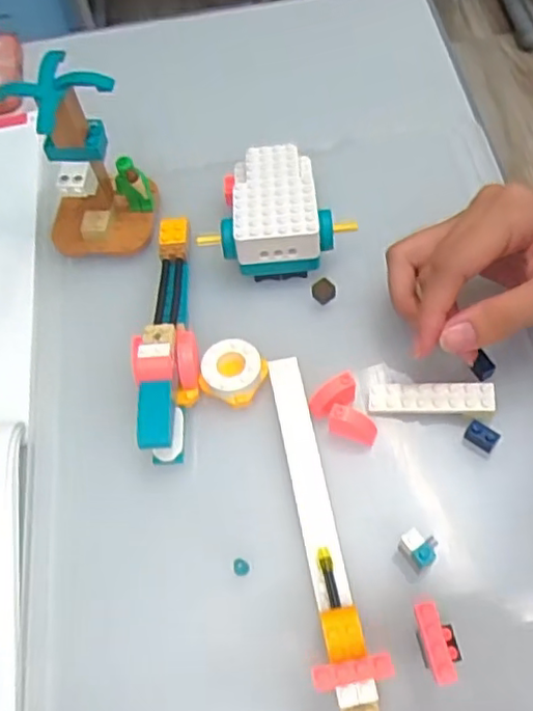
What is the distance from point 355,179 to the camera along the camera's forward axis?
462 mm

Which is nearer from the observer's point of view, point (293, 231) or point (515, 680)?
point (515, 680)

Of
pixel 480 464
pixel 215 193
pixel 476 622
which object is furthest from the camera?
pixel 215 193

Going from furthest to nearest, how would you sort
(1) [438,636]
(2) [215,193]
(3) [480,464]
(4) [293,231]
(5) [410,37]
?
(5) [410,37] → (2) [215,193] → (4) [293,231] → (3) [480,464] → (1) [438,636]

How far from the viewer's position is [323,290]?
383 mm

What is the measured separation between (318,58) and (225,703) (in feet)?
1.59

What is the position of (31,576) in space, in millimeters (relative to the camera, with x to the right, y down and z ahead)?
(-114, 108, 319)

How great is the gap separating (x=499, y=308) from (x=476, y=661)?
0.537 ft

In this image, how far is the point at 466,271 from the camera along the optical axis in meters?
0.31

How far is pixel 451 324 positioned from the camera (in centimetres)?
31.3

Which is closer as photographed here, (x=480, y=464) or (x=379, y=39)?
(x=480, y=464)

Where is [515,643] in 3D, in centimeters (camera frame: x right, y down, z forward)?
(11.5, 13.3, 29.3)

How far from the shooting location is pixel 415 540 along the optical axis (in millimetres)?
290

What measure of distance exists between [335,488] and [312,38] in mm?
384

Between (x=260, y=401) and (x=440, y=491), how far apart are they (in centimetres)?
10.4

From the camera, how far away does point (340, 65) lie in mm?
565

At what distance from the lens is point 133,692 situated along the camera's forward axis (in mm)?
294

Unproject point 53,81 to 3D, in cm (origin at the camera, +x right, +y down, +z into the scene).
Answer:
(-10.9, -13.9, 35.6)

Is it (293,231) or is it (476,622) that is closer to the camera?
(476,622)

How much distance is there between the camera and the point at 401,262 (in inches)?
13.59

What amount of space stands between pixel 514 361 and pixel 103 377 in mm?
226

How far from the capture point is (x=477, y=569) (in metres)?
0.31

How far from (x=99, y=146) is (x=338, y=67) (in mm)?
266
